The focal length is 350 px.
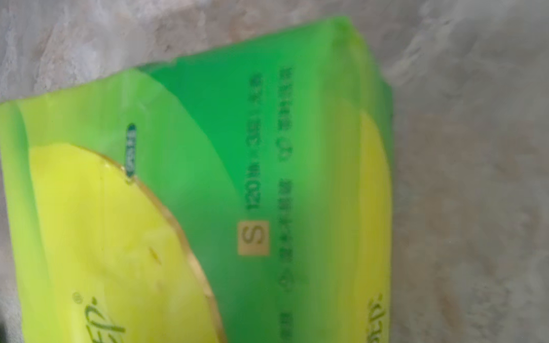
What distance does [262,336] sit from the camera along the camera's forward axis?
0.224 ft

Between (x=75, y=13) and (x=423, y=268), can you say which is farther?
(x=75, y=13)

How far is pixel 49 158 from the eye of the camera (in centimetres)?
9.0

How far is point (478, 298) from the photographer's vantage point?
10.3cm

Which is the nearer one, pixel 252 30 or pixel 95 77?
pixel 252 30

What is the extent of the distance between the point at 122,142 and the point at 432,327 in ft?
0.335

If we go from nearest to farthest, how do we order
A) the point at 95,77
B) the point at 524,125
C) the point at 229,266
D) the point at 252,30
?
the point at 229,266 < the point at 524,125 < the point at 252,30 < the point at 95,77

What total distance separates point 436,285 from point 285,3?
0.327 ft

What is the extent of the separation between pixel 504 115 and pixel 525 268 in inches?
1.52

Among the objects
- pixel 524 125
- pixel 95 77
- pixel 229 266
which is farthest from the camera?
pixel 95 77

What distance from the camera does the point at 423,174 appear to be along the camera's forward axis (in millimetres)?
110

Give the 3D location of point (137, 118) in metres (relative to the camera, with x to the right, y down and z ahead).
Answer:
(-0.033, -0.012, 0.081)

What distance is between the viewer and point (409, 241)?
0.363 ft

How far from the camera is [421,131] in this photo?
0.111m

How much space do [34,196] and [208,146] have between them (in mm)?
59

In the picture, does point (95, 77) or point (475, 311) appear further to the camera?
point (95, 77)

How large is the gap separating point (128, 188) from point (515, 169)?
0.101 metres

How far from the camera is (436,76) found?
0.111 m

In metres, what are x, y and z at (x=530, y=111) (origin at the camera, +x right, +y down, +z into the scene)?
(0.065, -0.013, 0.102)

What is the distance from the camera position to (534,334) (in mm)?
98

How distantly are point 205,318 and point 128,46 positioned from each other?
0.133 metres

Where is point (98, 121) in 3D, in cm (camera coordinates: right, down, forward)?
(-4.5, -1.2, 8.5)

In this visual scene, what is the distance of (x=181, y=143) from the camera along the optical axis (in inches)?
3.03
